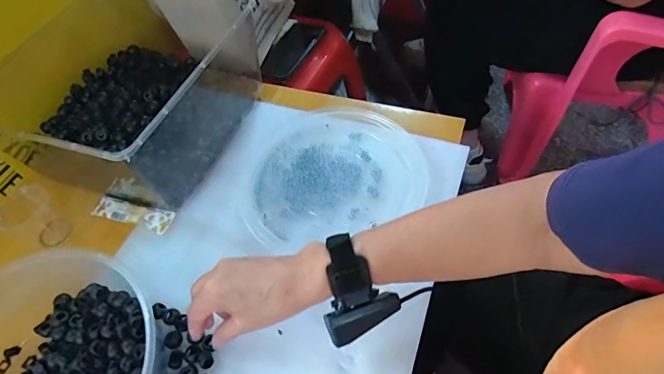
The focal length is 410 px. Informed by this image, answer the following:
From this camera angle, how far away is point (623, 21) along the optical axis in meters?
0.649

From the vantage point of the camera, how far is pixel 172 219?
1.794 feet

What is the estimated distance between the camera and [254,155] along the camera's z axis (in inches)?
23.60

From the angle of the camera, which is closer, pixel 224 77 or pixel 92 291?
pixel 92 291

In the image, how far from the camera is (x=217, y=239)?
20.63 inches

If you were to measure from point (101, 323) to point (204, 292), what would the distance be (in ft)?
0.492

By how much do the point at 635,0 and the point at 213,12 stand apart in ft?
2.269

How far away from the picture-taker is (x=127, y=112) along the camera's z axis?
0.598 meters

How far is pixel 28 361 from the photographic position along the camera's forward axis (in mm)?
459

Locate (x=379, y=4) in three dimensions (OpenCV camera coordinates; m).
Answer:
(0.116, -0.441, 0.981)

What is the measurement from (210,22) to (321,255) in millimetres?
500

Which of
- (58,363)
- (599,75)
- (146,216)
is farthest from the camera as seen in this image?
(599,75)

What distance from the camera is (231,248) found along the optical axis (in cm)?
51.1

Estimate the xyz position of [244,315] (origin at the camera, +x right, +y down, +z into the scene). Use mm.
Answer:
(-81, 118, 379)

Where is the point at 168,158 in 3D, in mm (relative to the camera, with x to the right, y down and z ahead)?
(-228, -40, 570)

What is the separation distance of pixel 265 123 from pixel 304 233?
0.213 metres

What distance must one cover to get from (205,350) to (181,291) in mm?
84

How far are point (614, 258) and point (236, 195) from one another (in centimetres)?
42.7

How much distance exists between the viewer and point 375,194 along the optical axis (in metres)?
0.533

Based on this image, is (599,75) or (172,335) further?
(599,75)

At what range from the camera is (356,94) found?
3.082ft

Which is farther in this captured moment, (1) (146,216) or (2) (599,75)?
(2) (599,75)

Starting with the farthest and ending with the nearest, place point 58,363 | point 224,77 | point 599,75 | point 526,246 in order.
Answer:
point 599,75, point 224,77, point 58,363, point 526,246
